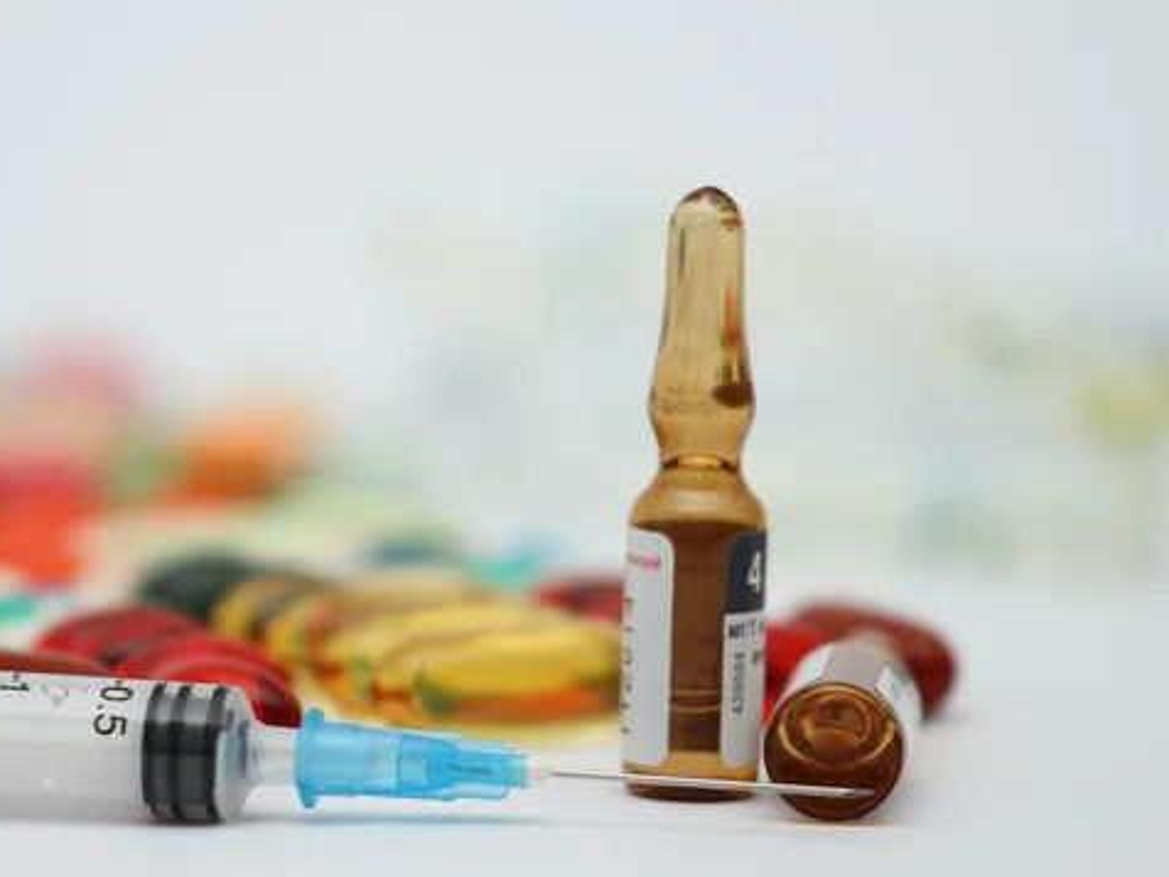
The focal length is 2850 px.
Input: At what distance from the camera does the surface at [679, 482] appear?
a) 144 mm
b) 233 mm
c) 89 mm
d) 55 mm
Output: b
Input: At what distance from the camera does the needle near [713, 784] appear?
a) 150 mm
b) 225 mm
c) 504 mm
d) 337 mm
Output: b
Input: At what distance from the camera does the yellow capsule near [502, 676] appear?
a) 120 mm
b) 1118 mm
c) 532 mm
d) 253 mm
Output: d
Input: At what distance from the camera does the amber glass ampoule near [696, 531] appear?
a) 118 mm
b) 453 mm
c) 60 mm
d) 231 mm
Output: d
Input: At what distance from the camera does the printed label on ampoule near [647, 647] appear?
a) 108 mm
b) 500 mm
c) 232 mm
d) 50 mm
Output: c
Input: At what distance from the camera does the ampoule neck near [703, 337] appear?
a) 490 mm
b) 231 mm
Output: b
